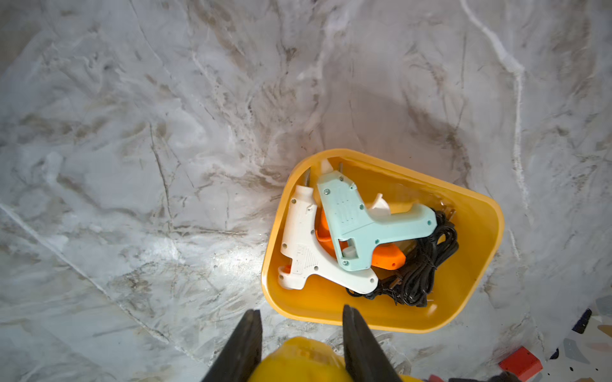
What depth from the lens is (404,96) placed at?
0.232m

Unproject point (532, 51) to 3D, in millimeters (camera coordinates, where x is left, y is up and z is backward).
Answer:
(-260, 156, -242)

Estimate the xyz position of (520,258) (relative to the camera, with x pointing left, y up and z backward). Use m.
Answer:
(-0.344, -0.086, -0.336)

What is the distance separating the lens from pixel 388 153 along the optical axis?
248 mm

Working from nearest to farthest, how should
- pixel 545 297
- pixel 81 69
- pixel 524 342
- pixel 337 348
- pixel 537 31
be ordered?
pixel 81 69 < pixel 537 31 < pixel 337 348 < pixel 545 297 < pixel 524 342

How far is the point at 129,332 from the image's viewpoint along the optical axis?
0.260 m

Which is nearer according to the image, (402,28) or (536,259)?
(402,28)

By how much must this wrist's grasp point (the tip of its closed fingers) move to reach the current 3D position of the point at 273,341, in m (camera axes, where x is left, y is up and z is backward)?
(0.040, -0.135, -0.204)

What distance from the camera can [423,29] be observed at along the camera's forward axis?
0.709 ft

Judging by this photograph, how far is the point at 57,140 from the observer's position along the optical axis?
0.629 ft

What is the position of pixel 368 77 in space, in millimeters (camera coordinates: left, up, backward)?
(-68, 117, -220)

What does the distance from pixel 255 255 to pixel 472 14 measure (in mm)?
337

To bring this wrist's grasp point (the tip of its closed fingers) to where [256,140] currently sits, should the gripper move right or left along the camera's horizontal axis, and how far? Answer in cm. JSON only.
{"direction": "left", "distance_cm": 4.7}

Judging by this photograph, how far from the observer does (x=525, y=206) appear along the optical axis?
0.306 m

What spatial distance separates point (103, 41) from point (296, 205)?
20.7cm

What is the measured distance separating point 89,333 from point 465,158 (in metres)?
0.495

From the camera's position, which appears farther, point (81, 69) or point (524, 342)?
point (524, 342)

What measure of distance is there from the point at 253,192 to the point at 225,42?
13.3cm

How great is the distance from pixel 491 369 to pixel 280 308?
1.583 feet

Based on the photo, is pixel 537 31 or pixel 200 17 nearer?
pixel 200 17

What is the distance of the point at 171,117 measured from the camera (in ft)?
0.661

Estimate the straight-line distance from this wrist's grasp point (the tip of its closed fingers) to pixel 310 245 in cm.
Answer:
12.4

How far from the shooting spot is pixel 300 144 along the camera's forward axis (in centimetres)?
22.9

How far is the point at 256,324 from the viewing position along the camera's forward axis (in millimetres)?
77

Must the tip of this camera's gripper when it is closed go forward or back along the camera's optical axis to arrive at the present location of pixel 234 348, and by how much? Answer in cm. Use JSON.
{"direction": "back", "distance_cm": 3.2}

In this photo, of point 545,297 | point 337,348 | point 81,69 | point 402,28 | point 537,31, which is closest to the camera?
point 81,69

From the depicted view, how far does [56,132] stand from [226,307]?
0.236 meters
